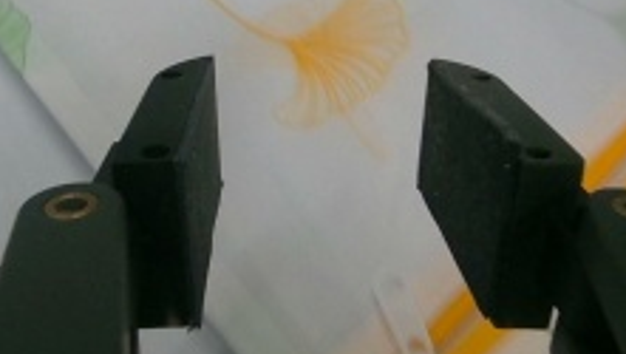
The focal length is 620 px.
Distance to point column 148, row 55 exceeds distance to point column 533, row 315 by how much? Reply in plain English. Depth difference is 9.1 centimeters.
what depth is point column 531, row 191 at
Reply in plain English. Its depth is about 8.1 centimeters.
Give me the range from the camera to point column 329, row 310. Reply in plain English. Close to 14.9 centimeters.
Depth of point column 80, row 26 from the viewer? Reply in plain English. About 18.3 centimeters.
